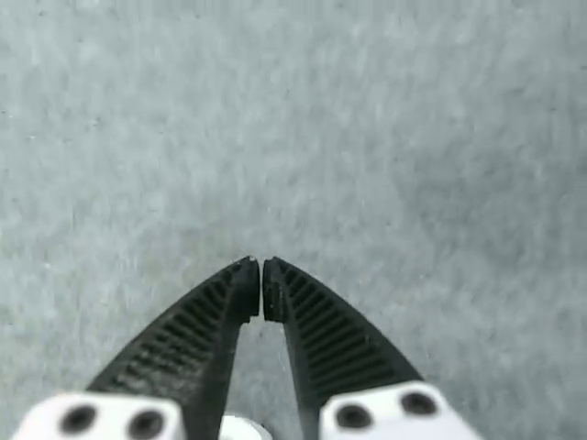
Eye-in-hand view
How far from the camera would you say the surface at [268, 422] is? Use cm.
approximately 20.2 centimetres
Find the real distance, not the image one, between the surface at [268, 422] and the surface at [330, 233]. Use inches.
approximately 3.8 inches
